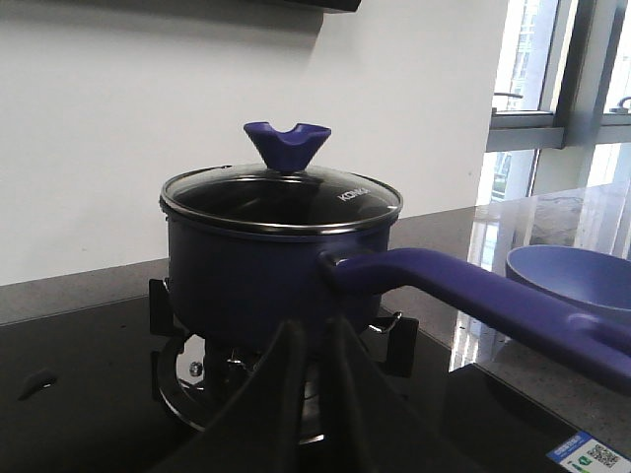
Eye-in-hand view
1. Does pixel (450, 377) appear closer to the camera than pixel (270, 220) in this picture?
No
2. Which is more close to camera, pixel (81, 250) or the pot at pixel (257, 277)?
The pot at pixel (257, 277)
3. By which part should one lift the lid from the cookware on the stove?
By the knob on top.
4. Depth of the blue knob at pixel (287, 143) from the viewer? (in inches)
13.0 inches
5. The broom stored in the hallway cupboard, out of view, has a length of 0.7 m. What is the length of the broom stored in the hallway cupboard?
0.7 m
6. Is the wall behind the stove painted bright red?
No, the wall behind the stove is white.
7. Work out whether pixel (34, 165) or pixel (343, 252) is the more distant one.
Pixel (34, 165)
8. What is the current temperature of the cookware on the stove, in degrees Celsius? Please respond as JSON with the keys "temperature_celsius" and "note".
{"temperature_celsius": null, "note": "The temperature cannot be determined from a photo."}
